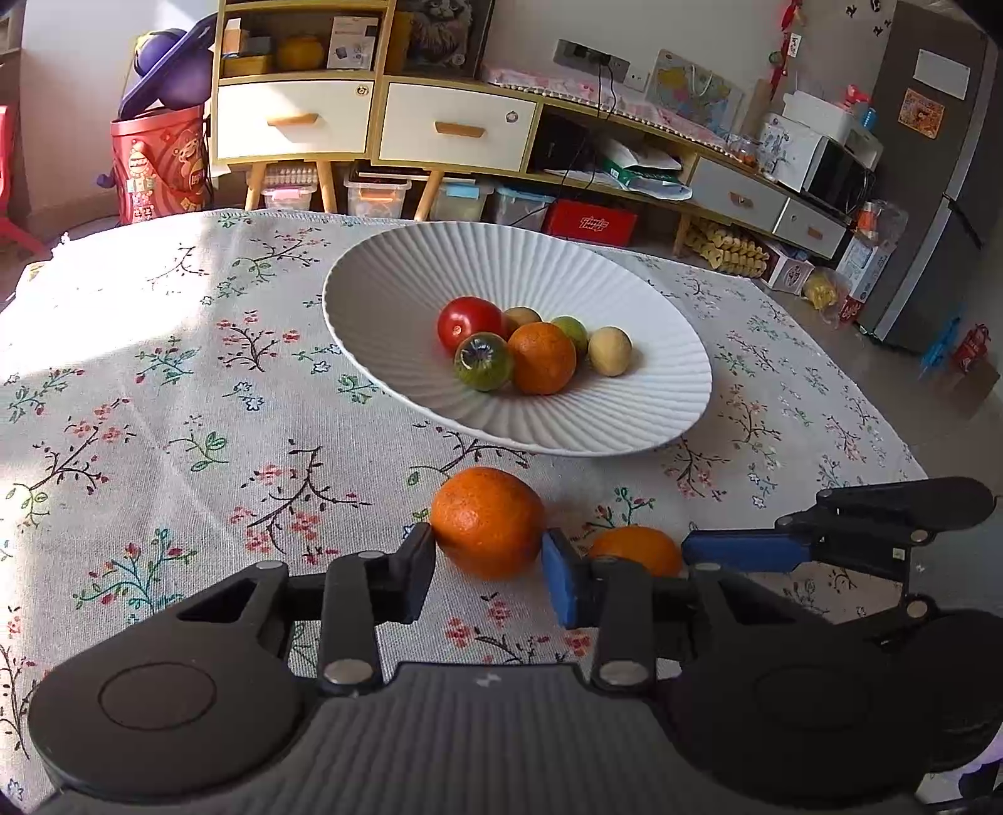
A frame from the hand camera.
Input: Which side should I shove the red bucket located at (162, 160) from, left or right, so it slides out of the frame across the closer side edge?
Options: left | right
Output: right
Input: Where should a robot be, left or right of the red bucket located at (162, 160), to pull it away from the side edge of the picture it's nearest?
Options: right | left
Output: right
